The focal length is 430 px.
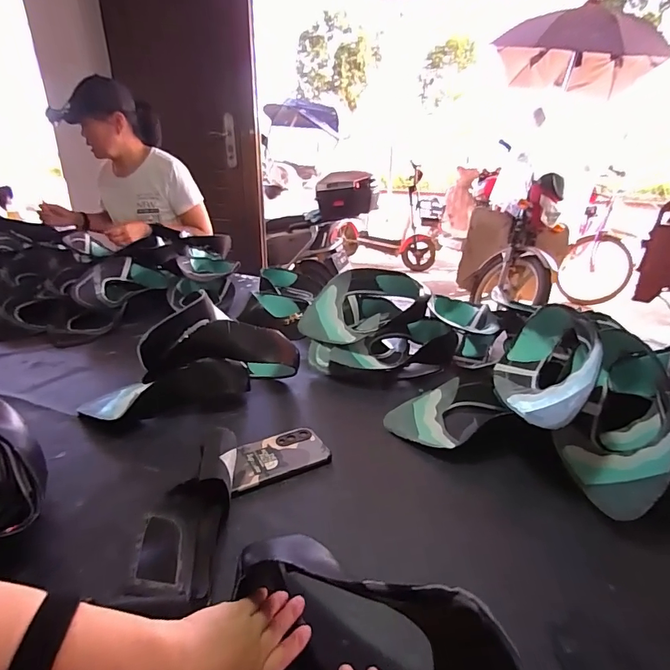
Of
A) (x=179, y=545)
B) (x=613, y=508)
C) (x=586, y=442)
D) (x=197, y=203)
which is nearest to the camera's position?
(x=179, y=545)

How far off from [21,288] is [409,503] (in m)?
1.08

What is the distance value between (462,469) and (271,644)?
1.058ft

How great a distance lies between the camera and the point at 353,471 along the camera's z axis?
564 mm

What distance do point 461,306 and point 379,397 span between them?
36.5cm

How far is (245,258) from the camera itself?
2605 mm

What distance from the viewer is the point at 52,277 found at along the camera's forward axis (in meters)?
1.10

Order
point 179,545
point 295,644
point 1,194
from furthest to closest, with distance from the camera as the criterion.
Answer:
point 1,194
point 179,545
point 295,644

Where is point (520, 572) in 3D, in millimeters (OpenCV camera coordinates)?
(185, 238, 421)

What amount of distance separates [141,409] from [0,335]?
0.55 meters

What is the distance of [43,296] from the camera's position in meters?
1.02

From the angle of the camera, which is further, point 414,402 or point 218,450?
point 414,402

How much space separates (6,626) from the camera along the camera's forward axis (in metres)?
0.23

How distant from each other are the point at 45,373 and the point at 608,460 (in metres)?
0.92

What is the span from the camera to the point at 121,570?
16.66 inches

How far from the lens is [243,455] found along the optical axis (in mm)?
561

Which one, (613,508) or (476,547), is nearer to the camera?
(476,547)

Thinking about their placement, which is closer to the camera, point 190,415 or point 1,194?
point 190,415

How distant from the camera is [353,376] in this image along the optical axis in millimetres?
783

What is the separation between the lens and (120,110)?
1.46 m

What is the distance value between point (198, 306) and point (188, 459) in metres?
0.23

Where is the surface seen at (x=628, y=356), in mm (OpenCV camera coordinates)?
(438, 33, 649)

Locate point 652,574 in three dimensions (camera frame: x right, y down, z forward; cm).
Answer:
(33.2, 25.1, 44.4)
